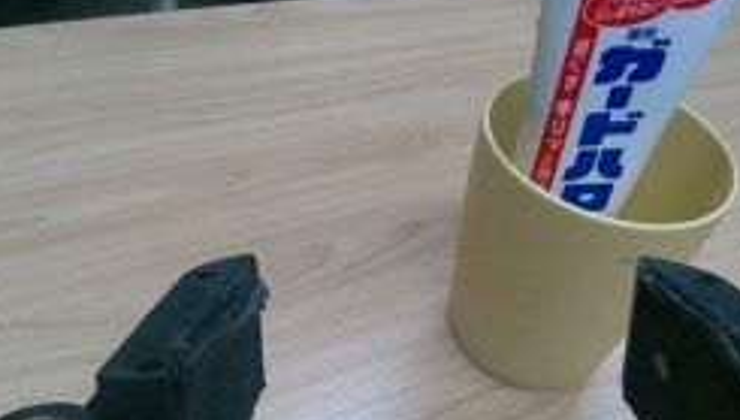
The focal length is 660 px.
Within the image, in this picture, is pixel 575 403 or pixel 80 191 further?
pixel 80 191

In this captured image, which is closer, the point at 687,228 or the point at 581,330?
the point at 687,228

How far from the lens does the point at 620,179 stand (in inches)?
8.80

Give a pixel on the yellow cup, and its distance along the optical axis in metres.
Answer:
(581, 258), 0.200 metres

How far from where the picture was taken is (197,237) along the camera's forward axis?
0.301 m

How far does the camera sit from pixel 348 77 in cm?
41.4

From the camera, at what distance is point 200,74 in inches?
15.62

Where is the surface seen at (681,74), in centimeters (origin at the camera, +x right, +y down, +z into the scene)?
(9.6, -4.2, 20.3)

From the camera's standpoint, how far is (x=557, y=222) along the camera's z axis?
7.67 inches

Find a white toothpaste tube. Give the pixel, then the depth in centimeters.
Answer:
(626,61), 20.0 centimeters

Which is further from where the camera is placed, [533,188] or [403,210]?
[403,210]

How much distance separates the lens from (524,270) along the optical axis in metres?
0.215

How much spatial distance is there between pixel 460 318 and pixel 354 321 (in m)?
0.045

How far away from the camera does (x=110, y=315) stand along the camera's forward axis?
264 millimetres

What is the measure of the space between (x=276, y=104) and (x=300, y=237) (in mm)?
107

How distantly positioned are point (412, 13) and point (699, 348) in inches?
17.14

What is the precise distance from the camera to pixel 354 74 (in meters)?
0.417

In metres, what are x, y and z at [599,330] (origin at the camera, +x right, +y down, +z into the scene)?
(0.081, 0.043, 0.227)
